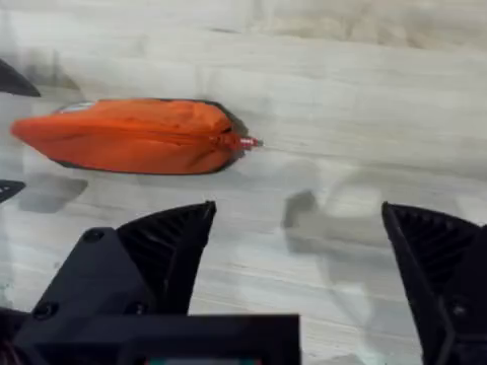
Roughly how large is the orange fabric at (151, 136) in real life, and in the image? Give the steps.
True size ≈ 22.7 cm
Endpoints: (16, 136), (239, 136)
Size in pixels = 239 - 16 = 223 px
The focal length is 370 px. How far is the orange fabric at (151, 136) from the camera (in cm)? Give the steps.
Depth = focal length · true size / size in pixels = 370 · 22.7 / 223 = 37.7 cm
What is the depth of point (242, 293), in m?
0.437
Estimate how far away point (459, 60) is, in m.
0.409
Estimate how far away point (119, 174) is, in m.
0.456
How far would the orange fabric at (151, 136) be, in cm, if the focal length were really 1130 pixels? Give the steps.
Depth = focal length · true size / size in pixels = 1130 · 22.7 / 223 = 115.0 cm
